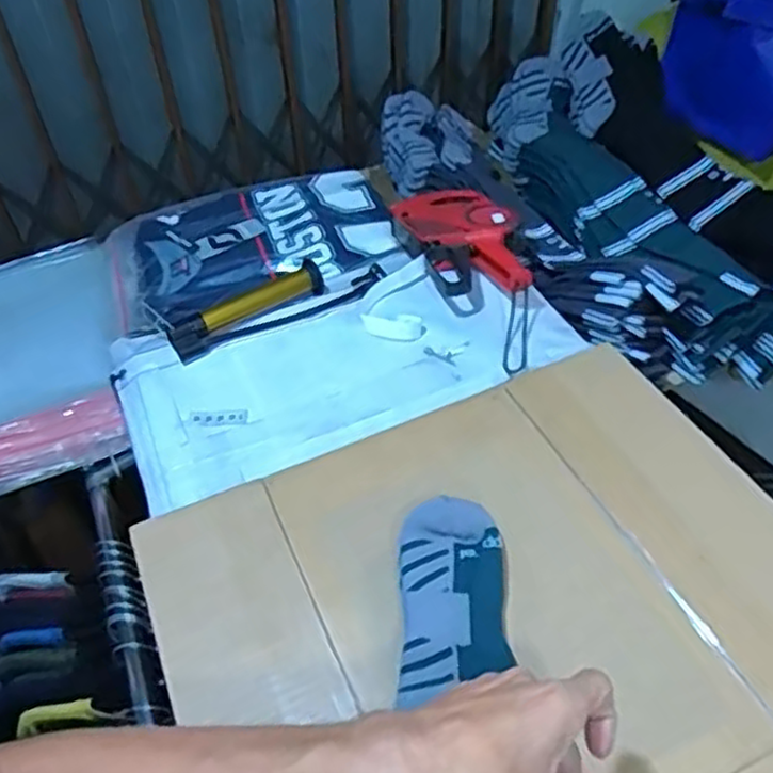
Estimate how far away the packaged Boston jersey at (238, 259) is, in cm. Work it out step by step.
Edge pixels: (113, 279), (393, 223)
Real size across the view ≈ 37.7 cm
Size in the image = √((393 - 113)² + (279 - 223)²) = 286 px
Focal length ≈ 760 px
Distance = focal length · real size / size in the image = 760 · 37.7 / 286 = 100.2 cm
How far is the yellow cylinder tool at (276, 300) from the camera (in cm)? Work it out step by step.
Edge pixels: (170, 344), (378, 263)
Real size across the view ≈ 25.5 cm
Size in the image = √((378 - 170)² + (344 - 263)²) = 223 px
Distance = focal length · real size / size in the image = 760 · 25.5 / 223 = 86.9 cm
